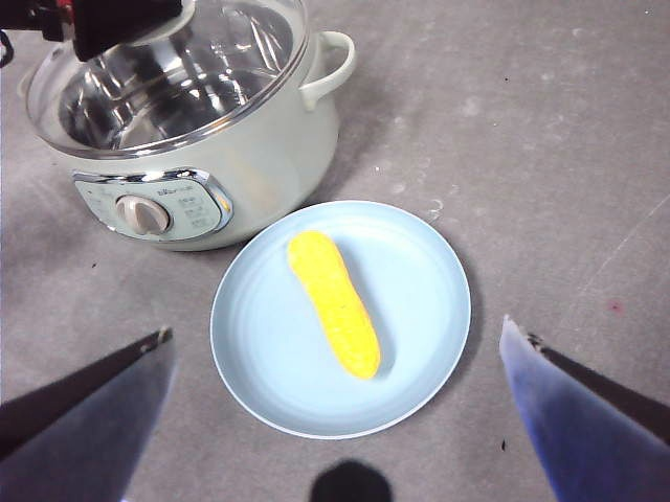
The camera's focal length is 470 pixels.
Operator: With the lid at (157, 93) as the goal, is the required motion of the plate at (277, 365) to the left or to the right in the image?
1. left
2. right
Robot: 1
Operator: Within the camera frame, is the lid situated up or down from the plate at (277, 365)?
1. down
2. up
Robot: 2
Operator: Please state how far the yellow corn at (315, 258) has to travel left/right, up/down and forward/back, in directions relative to the camera, to get to the plate at (277, 365).
1. right by 3 cm, up by 8 cm and back by 1 cm
2. left by 3 cm, up by 8 cm and back by 1 cm
3. right by 3 cm, down by 8 cm and back by 1 cm
4. left by 3 cm, down by 8 cm and back by 1 cm
Robot: 4
